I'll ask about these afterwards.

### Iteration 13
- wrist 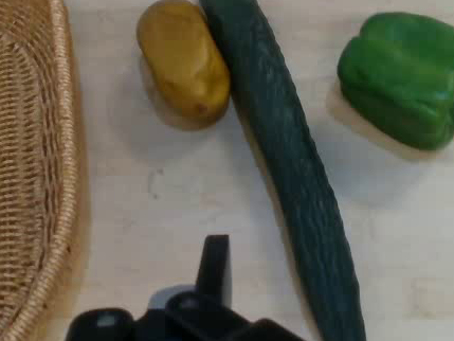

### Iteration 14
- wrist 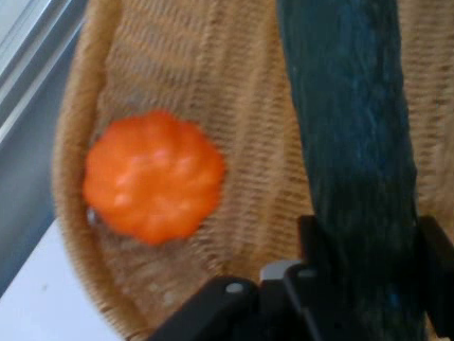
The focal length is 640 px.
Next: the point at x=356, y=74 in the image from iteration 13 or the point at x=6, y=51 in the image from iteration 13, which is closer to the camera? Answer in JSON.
{"result": "point at x=356, y=74 in the image from iteration 13"}
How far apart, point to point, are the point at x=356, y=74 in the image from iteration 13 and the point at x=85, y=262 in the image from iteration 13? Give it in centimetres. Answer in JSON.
{"result_cm": 21.4}
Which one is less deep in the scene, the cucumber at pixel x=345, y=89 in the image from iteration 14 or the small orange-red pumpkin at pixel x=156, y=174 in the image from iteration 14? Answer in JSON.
{"result": "cucumber"}
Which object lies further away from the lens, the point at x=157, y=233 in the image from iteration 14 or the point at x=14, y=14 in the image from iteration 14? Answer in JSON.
{"result": "point at x=14, y=14 in the image from iteration 14"}
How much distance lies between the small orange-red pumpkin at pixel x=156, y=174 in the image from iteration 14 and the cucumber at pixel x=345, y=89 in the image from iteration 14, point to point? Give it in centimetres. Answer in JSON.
{"result_cm": 22.8}
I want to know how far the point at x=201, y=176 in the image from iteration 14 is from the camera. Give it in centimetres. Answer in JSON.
{"result_cm": 37.5}
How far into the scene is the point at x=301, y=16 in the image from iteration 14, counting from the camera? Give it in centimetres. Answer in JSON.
{"result_cm": 15.3}
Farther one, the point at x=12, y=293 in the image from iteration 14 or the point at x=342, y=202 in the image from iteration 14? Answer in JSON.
{"result": "point at x=12, y=293 in the image from iteration 14"}
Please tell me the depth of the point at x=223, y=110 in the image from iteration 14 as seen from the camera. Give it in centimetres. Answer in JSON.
{"result_cm": 43.0}
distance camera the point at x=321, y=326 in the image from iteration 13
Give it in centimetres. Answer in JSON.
{"result_cm": 37.2}
